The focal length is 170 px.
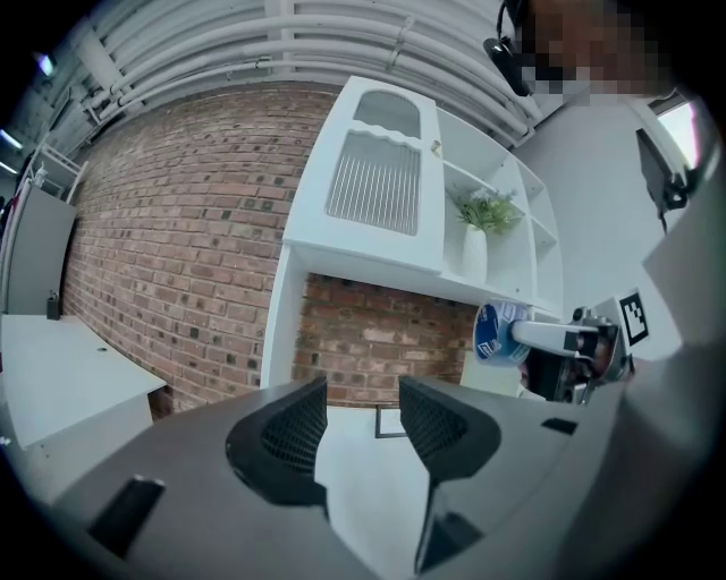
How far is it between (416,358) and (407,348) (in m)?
0.063

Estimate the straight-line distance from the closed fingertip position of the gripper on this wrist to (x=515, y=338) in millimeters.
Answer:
166

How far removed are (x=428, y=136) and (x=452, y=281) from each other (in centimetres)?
39.6

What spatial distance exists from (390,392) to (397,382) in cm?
4.9

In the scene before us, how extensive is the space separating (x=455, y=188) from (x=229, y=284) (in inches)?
32.43

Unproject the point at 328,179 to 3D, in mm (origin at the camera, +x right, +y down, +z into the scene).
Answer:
(-66, -211, 290)

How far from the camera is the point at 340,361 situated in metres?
0.586

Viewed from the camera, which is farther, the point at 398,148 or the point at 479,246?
the point at 479,246

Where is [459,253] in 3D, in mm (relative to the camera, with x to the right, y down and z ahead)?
(342, -130, 550)

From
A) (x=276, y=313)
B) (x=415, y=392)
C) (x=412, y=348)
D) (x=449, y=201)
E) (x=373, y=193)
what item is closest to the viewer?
(x=415, y=392)

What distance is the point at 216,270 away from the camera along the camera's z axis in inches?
20.50

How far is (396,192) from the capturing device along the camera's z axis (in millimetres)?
321

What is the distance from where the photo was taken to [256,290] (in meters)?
0.549

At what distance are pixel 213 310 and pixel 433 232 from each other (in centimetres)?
73.9

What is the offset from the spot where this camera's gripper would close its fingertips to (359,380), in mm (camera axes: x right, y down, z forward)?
(-22, 283, 484)

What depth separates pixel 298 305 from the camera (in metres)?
0.467

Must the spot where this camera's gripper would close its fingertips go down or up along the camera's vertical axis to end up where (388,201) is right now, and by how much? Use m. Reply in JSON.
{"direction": "up", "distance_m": 0.230}

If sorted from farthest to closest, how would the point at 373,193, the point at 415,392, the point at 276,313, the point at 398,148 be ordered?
the point at 398,148
the point at 373,193
the point at 276,313
the point at 415,392

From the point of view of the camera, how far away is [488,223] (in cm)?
41.5

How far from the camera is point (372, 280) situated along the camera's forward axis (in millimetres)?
495

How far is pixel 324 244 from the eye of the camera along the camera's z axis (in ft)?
0.916

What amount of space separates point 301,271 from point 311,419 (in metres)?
0.381

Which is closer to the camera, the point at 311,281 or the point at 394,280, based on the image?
the point at 394,280

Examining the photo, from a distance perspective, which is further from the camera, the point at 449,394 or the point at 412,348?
the point at 412,348

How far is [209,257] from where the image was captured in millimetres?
517

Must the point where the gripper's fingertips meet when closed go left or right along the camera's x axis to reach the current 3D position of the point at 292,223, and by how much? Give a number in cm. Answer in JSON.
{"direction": "left", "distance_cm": 13.0}

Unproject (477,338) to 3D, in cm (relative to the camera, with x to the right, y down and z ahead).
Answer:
(17.9, 7.6, 23.5)
